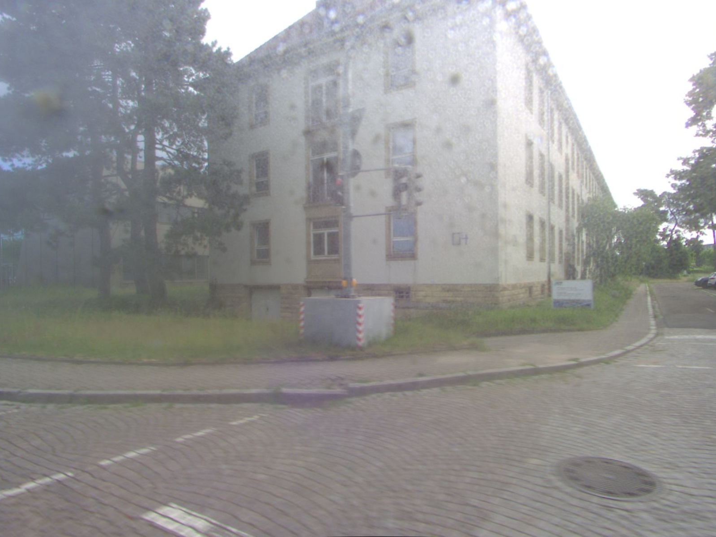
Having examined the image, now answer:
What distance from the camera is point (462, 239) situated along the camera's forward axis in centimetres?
1723

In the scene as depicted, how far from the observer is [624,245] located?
30.3m

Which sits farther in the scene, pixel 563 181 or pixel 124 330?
pixel 563 181

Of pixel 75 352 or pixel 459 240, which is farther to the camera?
pixel 459 240

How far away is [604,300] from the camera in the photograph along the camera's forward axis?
18160 millimetres

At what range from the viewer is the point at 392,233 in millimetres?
19186

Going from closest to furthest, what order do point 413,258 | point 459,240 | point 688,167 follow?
point 459,240 < point 413,258 < point 688,167

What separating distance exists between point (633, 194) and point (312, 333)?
83.1 m

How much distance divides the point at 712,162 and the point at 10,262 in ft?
173

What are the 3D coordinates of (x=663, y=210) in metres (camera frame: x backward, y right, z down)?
(-71.30, 51.04, -9.30)

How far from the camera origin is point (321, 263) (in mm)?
21144

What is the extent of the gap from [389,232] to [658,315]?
11.0 m

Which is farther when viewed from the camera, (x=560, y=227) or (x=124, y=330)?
(x=560, y=227)

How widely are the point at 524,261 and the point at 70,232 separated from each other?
18815mm

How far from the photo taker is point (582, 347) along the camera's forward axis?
9503 millimetres

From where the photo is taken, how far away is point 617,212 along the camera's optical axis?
102ft

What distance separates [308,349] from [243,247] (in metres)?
17.1

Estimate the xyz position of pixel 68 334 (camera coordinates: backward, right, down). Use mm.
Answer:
(-8966, -5734, 1260)

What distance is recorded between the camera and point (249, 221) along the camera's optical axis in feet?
78.6

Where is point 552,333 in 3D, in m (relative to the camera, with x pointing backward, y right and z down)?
(-12.06, 5.46, 1.74)

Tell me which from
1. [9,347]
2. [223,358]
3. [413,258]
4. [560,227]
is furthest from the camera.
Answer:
[560,227]

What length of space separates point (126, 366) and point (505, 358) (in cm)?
670

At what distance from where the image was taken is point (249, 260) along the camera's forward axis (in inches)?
944
